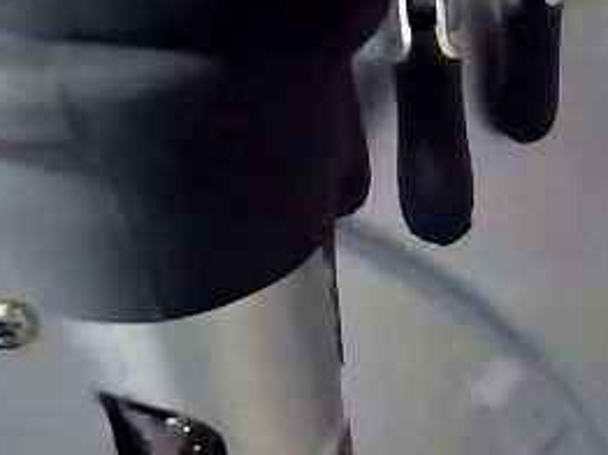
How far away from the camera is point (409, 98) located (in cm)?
14.4

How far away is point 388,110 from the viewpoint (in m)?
0.150

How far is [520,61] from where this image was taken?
0.498 feet

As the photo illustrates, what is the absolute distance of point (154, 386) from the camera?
72mm

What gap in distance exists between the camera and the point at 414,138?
149 millimetres

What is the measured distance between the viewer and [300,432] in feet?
0.256

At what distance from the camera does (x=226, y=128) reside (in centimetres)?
6.0

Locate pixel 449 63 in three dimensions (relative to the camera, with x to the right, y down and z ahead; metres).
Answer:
(0.030, -0.034, 0.142)

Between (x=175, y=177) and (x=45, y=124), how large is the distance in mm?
10

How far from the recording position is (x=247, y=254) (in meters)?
0.066

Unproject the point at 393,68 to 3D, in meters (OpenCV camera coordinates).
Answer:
(0.018, -0.033, 0.144)

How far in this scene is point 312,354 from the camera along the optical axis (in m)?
0.075

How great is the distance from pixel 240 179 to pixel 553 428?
0.560 feet

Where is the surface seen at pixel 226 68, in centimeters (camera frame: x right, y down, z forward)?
(-0.6, -1.3, 5.7)

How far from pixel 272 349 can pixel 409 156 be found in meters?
0.088

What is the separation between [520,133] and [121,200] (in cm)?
12.8
